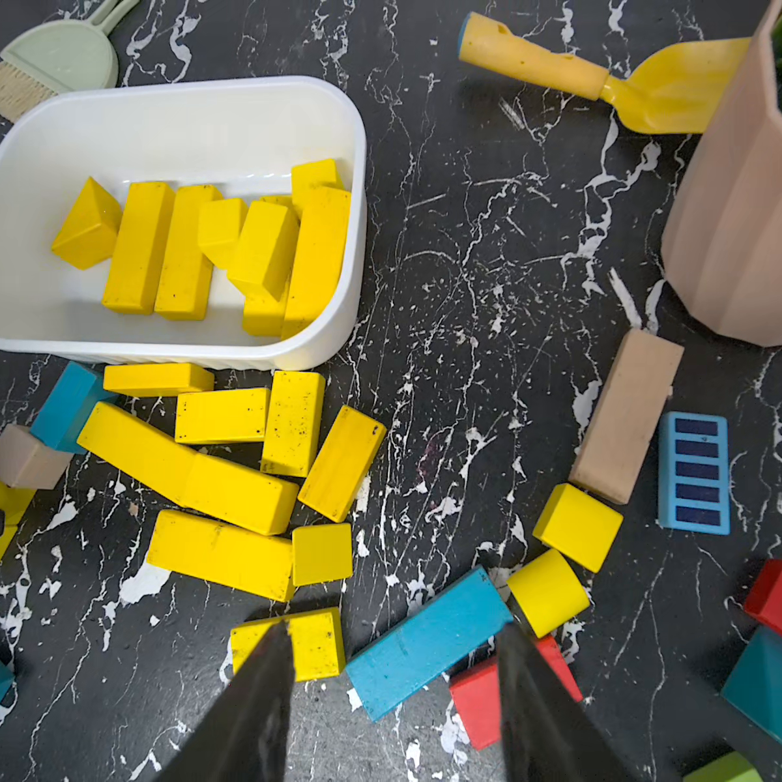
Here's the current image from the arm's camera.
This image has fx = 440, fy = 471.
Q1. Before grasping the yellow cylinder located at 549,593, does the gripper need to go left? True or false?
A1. False

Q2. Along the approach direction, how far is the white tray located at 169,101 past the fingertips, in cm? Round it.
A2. 26 cm

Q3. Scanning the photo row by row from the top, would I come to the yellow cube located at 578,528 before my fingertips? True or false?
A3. True

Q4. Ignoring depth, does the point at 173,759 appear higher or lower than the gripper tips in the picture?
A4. Lower

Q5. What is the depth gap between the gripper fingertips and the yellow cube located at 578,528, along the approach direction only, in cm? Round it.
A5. 11 cm

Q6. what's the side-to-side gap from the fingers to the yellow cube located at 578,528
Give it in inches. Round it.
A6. Right: 4 in

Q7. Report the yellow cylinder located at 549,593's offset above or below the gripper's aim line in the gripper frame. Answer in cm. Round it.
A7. Down: 9 cm

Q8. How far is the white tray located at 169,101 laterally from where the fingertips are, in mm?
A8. Left: 146 mm

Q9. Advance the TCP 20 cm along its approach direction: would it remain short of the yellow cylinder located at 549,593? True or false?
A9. False

